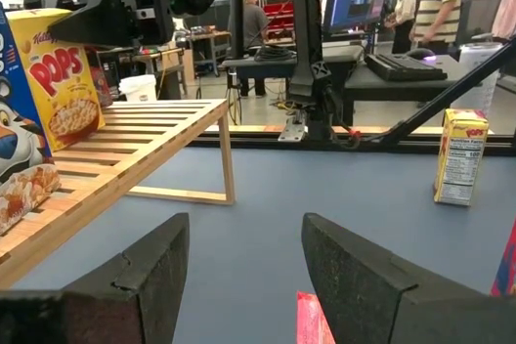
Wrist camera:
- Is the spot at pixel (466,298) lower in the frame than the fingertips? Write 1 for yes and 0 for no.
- 1
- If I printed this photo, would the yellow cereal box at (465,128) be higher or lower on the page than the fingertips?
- higher
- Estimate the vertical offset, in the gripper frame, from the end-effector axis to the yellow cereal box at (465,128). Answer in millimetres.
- down by 30 mm
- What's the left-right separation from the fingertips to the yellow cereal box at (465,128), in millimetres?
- right by 305 mm
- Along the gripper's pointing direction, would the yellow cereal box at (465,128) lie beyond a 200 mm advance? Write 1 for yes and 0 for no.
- 1
